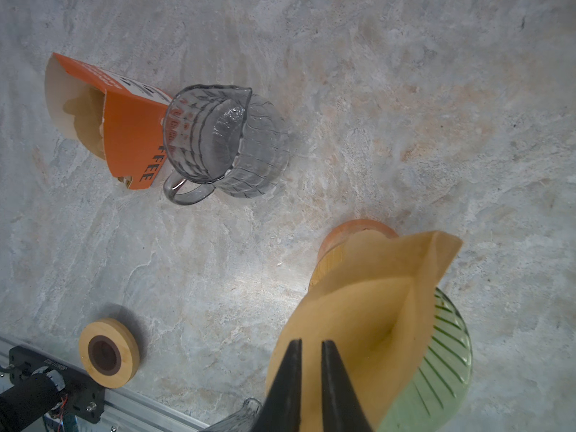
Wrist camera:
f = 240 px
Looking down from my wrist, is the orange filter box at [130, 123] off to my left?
Yes.
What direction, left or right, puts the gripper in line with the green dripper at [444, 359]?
The answer is right.
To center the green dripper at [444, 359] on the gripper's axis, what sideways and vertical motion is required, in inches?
Move 2.9 in right and 1.5 in down.
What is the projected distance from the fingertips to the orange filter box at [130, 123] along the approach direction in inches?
Approximately 7.4 in.
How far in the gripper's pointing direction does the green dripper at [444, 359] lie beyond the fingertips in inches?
The green dripper at [444, 359] is 0.9 in ahead.
